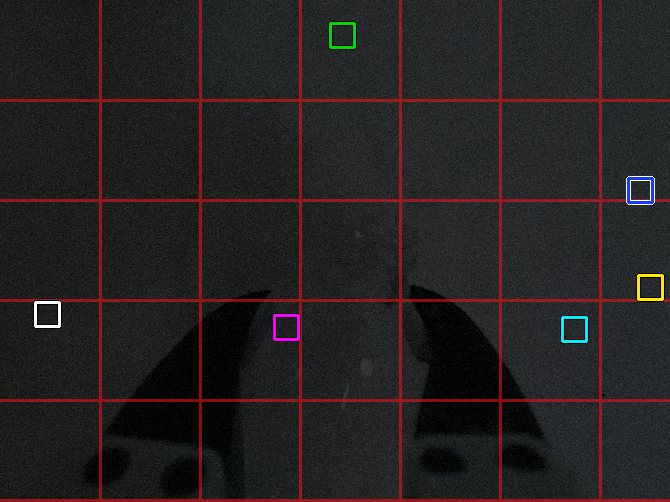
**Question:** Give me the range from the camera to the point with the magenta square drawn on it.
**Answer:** 15.4 centimeters.

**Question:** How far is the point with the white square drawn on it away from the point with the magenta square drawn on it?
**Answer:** 7.9 centimeters.

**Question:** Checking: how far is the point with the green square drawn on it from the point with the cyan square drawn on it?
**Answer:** 12.2 centimeters.

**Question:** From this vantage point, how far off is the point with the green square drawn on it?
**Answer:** 14.7 centimeters.

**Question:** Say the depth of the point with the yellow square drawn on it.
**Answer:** 15.9 centimeters.

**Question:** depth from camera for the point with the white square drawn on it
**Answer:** 15.7 centimeters.

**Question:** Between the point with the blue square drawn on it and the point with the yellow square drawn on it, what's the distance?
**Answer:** 3.3 centimeters.

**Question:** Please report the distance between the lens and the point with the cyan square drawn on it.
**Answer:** 16.1 centimeters.

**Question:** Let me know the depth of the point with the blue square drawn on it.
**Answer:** 15.5 centimeters.

